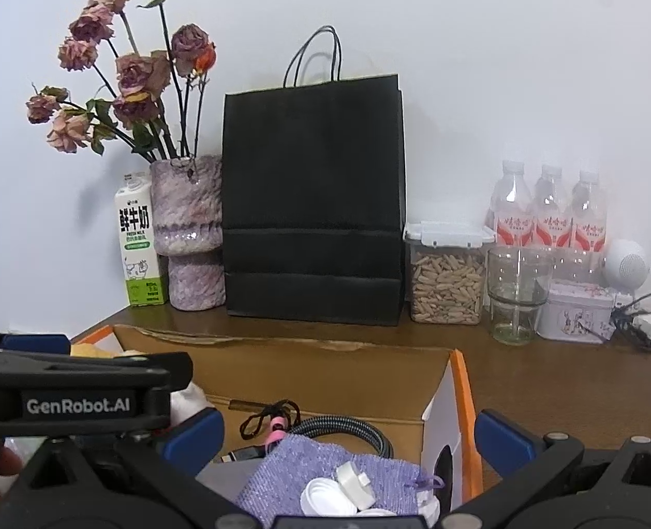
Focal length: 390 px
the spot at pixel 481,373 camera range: 36.9 cm
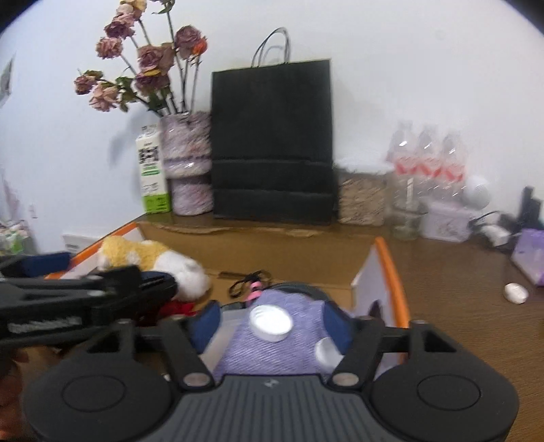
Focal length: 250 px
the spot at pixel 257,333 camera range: 17.2 cm
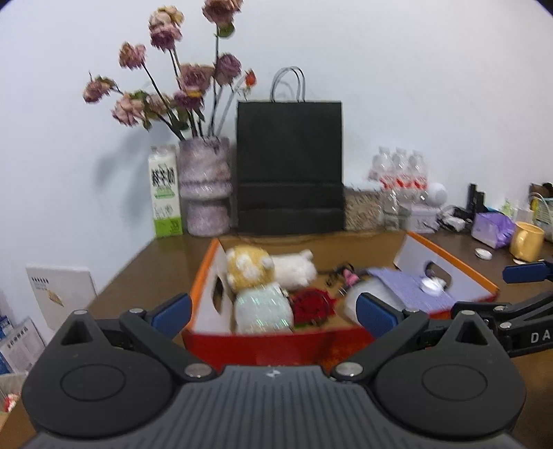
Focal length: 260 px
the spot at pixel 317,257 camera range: 41.6 cm
